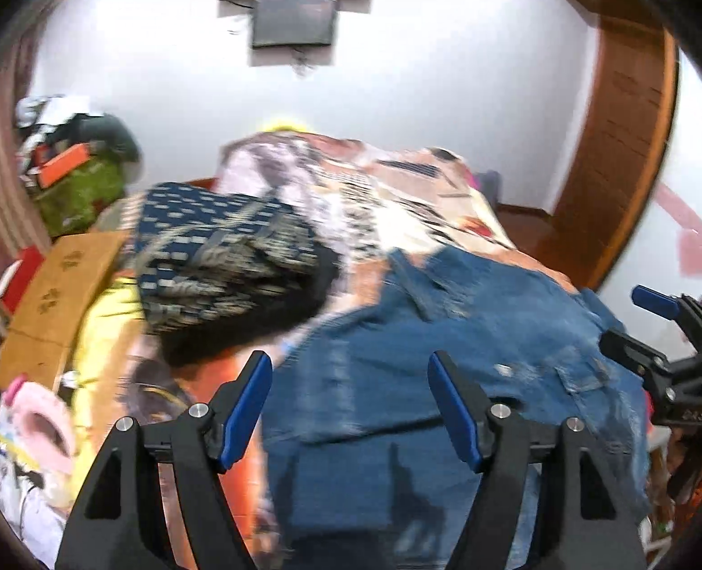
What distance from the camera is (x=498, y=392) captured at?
21.8 cm

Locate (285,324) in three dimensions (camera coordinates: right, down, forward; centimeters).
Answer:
(-8.2, 5.0, 34.1)

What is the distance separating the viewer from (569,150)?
145.0 cm

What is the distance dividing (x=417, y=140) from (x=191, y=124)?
125.4 centimetres

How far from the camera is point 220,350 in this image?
0.332 metres

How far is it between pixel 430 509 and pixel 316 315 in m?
0.260

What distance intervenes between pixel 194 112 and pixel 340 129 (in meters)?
0.794

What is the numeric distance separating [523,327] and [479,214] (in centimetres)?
55.0

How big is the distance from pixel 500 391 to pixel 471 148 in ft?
5.571

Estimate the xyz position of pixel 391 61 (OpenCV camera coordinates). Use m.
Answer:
(0.207, -1.133, 1.057)

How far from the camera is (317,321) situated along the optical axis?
342mm

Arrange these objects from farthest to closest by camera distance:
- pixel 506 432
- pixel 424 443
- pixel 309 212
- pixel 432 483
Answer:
1. pixel 309 212
2. pixel 424 443
3. pixel 432 483
4. pixel 506 432

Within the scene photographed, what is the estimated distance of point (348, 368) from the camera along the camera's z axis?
269mm

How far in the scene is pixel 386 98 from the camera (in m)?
1.209

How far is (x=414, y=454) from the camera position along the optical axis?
7.47 inches

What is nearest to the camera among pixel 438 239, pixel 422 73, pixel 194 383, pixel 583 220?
pixel 194 383

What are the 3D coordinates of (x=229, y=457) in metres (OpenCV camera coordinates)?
(-0.034, 0.048, 0.061)

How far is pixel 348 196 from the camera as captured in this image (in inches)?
20.51

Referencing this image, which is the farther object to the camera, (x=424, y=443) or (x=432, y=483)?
(x=424, y=443)

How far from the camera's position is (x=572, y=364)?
217mm

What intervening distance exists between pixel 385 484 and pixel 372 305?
195 millimetres

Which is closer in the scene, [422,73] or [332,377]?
[332,377]

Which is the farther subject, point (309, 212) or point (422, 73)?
point (422, 73)
